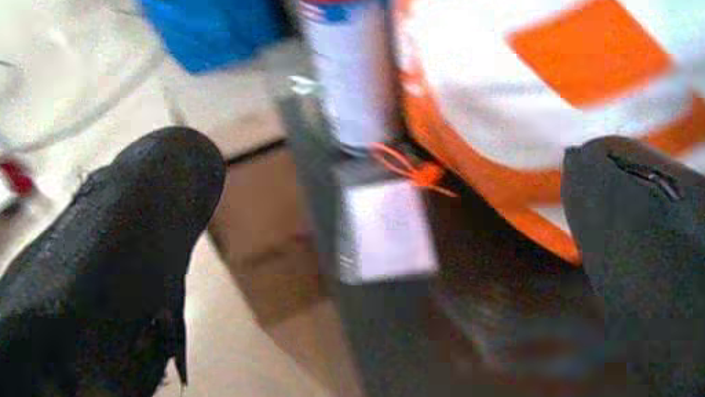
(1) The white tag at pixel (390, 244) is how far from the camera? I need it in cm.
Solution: 38
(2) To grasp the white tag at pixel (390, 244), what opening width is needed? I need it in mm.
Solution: 56
